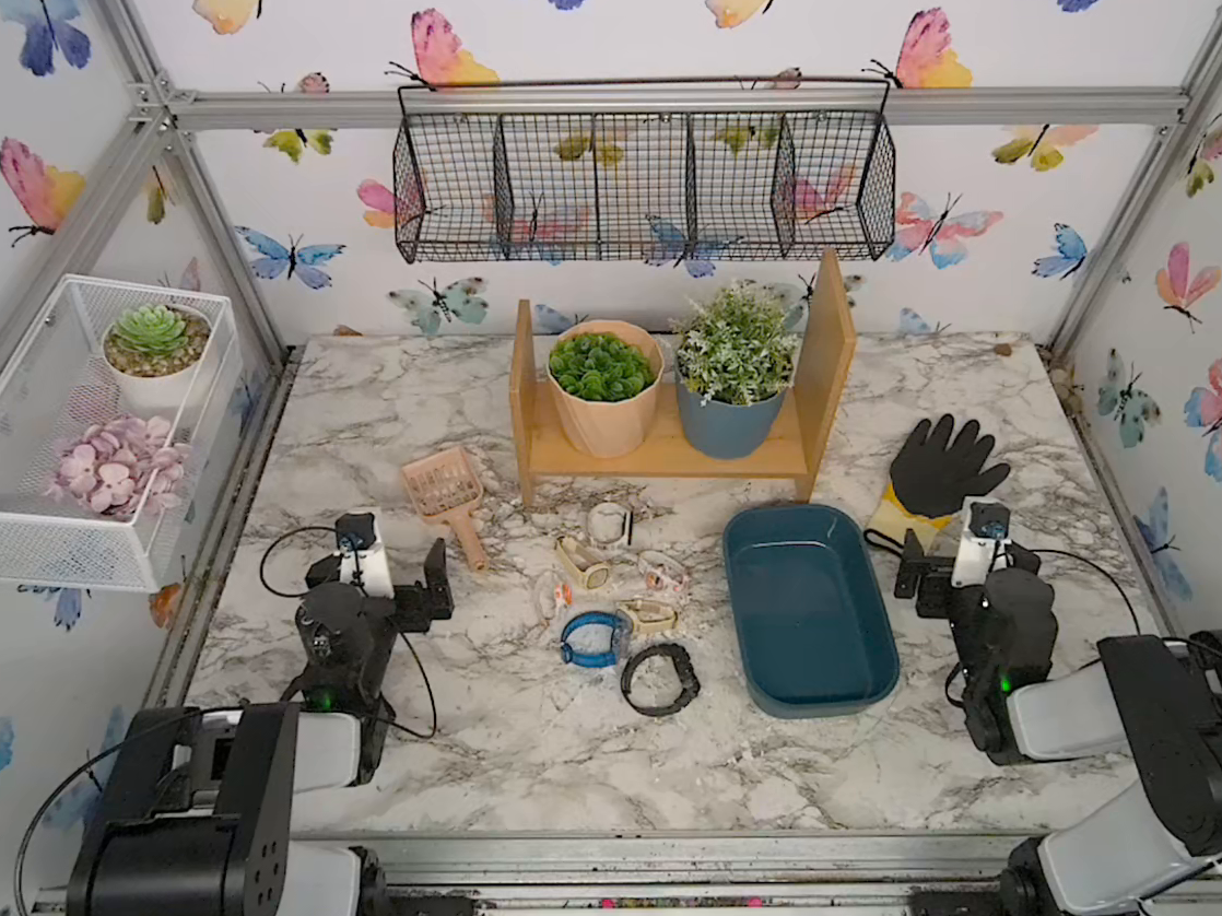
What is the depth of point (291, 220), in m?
1.09
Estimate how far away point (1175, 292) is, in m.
1.01
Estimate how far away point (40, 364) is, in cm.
72.8
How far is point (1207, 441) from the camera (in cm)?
95.2
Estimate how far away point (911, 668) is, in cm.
92.3
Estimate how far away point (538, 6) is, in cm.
89.2
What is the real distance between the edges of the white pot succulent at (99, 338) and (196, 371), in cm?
8.8
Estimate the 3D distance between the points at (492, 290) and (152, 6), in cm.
51.5
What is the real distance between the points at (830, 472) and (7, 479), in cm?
87.6
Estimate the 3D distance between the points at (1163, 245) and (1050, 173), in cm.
16.8
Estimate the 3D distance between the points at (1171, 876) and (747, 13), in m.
0.87
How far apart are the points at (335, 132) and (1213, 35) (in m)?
1.00
